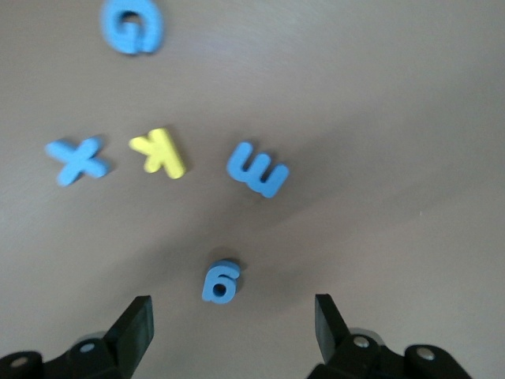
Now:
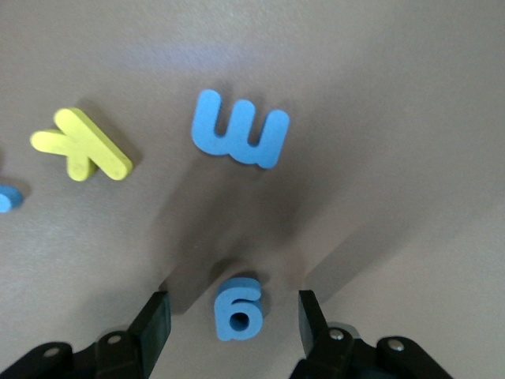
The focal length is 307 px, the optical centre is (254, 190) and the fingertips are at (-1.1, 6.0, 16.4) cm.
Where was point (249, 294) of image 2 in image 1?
[231, 273]
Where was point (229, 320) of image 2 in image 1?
[213, 287]
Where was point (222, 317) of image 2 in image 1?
[208, 284]
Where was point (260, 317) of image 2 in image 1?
[234, 290]
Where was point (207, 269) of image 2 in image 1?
[208, 249]
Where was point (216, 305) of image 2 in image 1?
[207, 274]
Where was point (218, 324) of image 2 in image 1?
[204, 288]
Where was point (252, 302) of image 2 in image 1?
[231, 279]
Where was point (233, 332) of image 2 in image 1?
[213, 296]
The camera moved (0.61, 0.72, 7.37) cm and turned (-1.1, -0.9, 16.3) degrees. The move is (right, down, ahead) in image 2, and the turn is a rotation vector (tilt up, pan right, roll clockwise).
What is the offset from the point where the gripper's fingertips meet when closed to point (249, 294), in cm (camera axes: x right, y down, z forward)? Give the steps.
In image 1: (231, 273)
Lens distortion: small
Corrected for the turn = (231, 273) rotated by (1.1, 0.9, -16.3) degrees = (259, 269)
Parallax in y = 269 - 294 = -25 px
Pixels from centre = 269 - 190 = 79 px
Depth = (focal length * move down - pixels from centre * move ahead) / parallax = (307 * 0.72 - 79 * 7.37) / (-25) = (221.04 - 582.23) / (-25) = -361.19 / (-25) = 14.4 cm
Right of the camera = (x - centre x) * depth / focal length = (249 - 254) * 14.4 / 307 = -0.2 cm
Down from the camera = (y - centre y) * depth / focal length = (294 - 190) * 14.4 / 307 = 4.9 cm
Offset = (right, down, depth) - fingertips = (-0.2, 4.9, 14.4) - (-1.1, 6.0, 16.4) = (0.9, -1.1, -2.0) cm
Between the fingers? maybe
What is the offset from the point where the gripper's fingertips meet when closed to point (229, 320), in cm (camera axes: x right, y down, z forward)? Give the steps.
In image 1: (213, 287)
Lens distortion: small
Corrected for the turn = (213, 287) rotated by (1.1, 0.9, -16.3) degrees = (246, 287)
Parallax in y = 287 - 320 = -33 px
Pixels from centre = 287 - 190 = 97 px
Depth = (focal length * move down - pixels from centre * move ahead) / parallax = (307 * 0.72 - 97 * 7.37) / (-33) = (221.04 - 714.89) / (-33) = -493.85 / (-33) = 15.0 cm
Right of the camera = (x - centre x) * depth / focal length = (229 - 254) * 15.0 / 307 = -1.2 cm
Down from the camera = (y - centre y) * depth / focal length = (320 - 190) * 15.0 / 307 = 6.4 cm
Offset = (right, down, depth) - fingertips = (-1.2, 6.4, 15.0) - (-1.1, 6.0, 16.4) = (-0.1, 0.4, -1.4) cm
Between the fingers? yes
